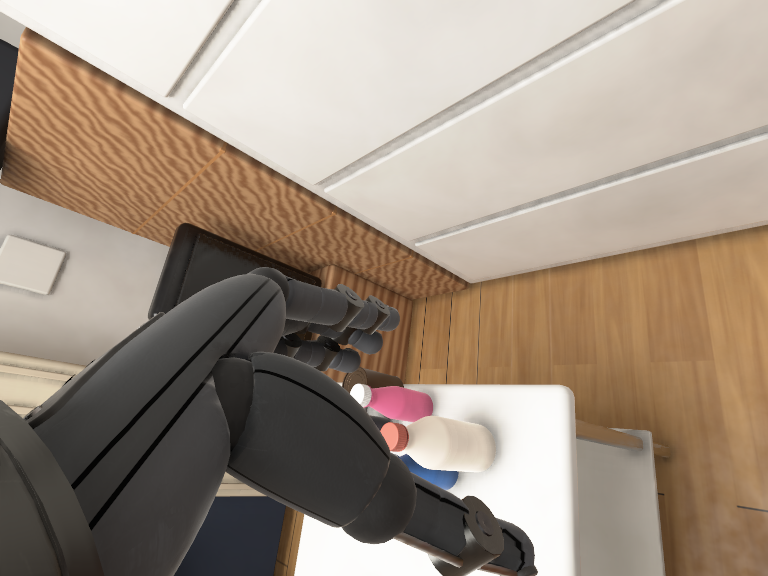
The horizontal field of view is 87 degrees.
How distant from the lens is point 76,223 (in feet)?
5.37

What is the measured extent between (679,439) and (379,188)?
39.39 inches

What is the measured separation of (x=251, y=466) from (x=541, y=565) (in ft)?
1.96

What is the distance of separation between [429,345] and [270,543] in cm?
115.5

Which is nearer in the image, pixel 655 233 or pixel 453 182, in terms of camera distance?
pixel 453 182

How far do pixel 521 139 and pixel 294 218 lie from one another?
28.12 inches

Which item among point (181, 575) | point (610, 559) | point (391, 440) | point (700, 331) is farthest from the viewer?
point (181, 575)

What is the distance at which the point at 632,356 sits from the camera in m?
1.17

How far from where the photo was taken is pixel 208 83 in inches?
31.70

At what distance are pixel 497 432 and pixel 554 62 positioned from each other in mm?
611

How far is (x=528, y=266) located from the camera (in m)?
1.41

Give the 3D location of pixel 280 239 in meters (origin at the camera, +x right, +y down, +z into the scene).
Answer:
(-0.364, -0.170, 1.431)

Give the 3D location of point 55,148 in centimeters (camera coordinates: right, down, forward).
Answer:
(-86.2, -36.6, 106.9)

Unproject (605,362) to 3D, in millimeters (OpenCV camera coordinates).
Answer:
(660, 222, 1215)

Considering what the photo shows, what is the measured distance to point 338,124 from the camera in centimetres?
86.9

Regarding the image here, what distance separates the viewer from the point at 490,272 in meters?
1.50

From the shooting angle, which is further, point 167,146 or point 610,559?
point 167,146

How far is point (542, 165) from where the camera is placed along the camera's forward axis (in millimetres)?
913

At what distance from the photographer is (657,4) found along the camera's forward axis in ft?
1.90

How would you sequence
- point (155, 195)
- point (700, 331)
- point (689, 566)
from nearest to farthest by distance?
point (689, 566) < point (700, 331) < point (155, 195)

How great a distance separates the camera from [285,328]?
0.15 m

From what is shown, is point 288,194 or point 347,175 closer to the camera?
point 347,175

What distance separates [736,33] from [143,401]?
857 millimetres
